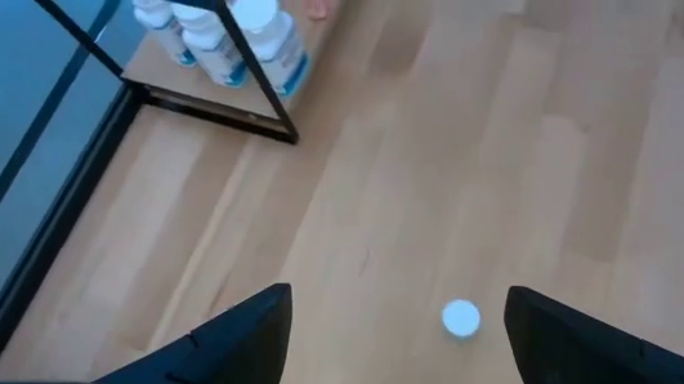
From the image, the width of the white cap is estimated at 2.9cm.
The camera depth at the white cap is 30.5cm.
